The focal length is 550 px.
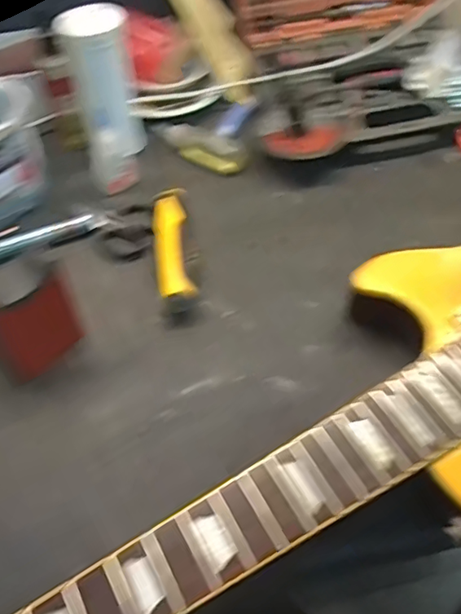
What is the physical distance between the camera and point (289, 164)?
54.5 centimetres

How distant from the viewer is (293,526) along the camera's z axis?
32.1cm

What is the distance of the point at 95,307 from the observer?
46.4 cm

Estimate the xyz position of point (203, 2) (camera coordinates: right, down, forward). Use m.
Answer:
(-0.029, -0.323, 0.580)

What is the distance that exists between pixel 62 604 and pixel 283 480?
14.5 cm

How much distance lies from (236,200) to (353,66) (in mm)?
230

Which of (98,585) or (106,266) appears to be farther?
(106,266)

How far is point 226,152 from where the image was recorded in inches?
22.40

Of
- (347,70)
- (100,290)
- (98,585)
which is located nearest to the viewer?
(98,585)

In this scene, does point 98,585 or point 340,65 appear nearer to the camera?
point 98,585

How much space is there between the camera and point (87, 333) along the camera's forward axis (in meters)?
0.45

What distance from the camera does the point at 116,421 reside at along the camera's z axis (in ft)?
1.36

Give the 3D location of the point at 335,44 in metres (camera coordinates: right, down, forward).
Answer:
(0.119, -0.298, 0.623)

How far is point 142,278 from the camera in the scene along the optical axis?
1.557 feet

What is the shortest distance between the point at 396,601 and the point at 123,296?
2.584 feet

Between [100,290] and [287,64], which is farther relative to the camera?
[287,64]

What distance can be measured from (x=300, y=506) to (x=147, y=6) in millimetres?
506

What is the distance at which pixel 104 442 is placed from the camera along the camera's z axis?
0.41 meters

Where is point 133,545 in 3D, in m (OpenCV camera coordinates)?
(-0.057, 0.141, 0.323)

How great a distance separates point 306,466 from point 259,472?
0.097 feet

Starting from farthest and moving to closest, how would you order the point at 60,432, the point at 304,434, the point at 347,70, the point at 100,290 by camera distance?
the point at 347,70
the point at 100,290
the point at 60,432
the point at 304,434

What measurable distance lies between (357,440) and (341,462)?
0.67 inches

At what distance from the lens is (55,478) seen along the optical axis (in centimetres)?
39.2
